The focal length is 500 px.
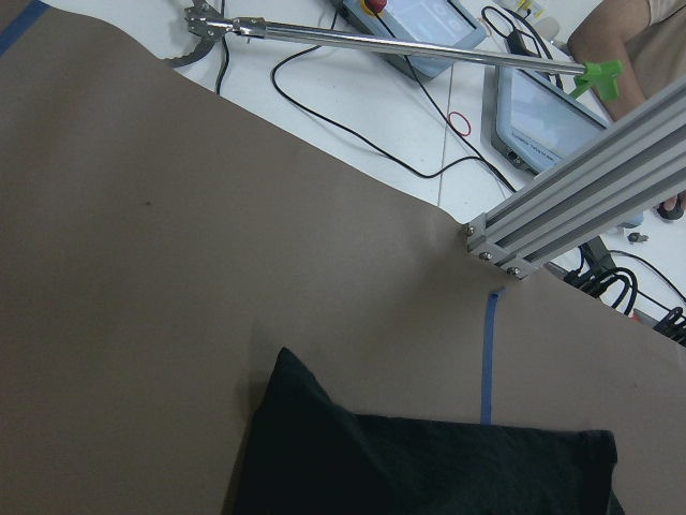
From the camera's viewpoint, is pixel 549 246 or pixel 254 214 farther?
pixel 549 246

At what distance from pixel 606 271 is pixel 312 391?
1.484ft

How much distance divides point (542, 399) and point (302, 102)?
0.399 metres

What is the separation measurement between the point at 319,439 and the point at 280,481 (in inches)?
1.31

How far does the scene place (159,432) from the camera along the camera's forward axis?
0.858 feet

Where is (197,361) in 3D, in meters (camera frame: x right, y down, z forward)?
(-0.084, 0.058, 0.288)

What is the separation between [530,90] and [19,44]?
716 millimetres

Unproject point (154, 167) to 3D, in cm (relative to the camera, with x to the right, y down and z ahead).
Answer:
(-12.4, -6.1, 32.7)

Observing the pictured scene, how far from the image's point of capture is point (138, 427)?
258 millimetres

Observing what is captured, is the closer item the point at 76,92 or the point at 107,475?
the point at 107,475

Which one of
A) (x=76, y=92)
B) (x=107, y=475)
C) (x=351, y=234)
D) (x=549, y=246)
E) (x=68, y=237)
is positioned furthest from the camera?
(x=549, y=246)

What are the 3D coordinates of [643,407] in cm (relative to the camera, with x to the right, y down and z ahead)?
(28.2, 13.8, 46.6)

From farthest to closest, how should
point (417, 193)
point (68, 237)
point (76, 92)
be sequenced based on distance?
1. point (417, 193)
2. point (76, 92)
3. point (68, 237)

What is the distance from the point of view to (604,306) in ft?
1.656

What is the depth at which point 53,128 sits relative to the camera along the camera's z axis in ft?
0.999

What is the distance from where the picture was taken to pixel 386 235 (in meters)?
0.401

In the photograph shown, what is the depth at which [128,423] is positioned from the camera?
25.7 centimetres

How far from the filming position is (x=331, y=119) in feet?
1.922

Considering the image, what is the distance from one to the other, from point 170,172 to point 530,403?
12.69 inches

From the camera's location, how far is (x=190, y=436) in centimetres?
26.9

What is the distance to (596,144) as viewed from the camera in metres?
0.346

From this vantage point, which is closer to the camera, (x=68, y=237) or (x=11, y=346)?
(x=11, y=346)

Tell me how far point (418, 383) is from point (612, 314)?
269 mm
